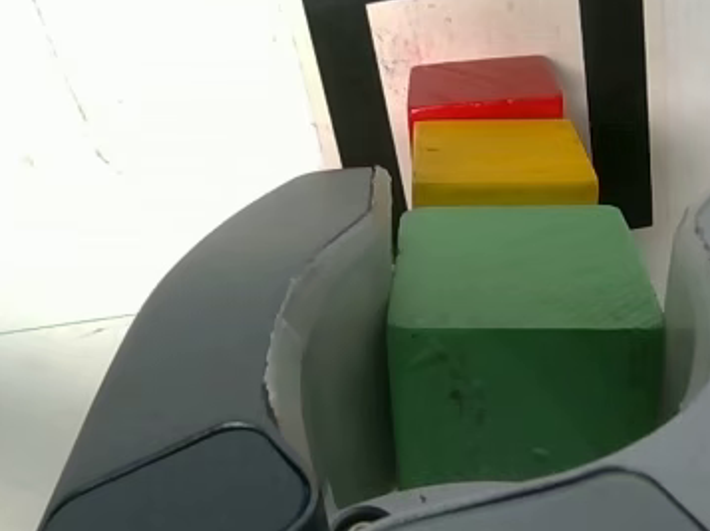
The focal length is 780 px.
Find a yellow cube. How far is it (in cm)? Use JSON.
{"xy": [468, 160], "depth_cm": 17.9}
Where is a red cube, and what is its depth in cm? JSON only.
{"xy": [512, 88], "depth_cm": 20.8}
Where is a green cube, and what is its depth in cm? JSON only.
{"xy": [526, 337], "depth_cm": 10.9}
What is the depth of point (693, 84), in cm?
23.5
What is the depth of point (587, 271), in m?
0.120
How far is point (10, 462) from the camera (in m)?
0.321
